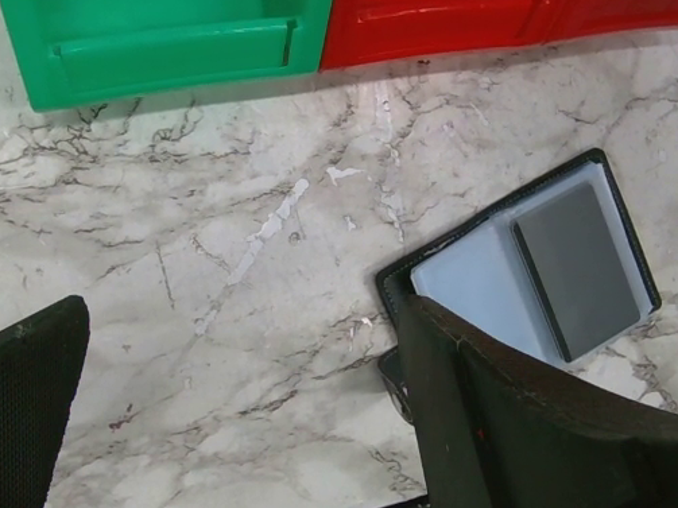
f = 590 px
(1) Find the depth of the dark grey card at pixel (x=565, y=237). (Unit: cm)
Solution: 31
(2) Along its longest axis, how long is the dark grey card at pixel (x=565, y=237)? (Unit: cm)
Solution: 9
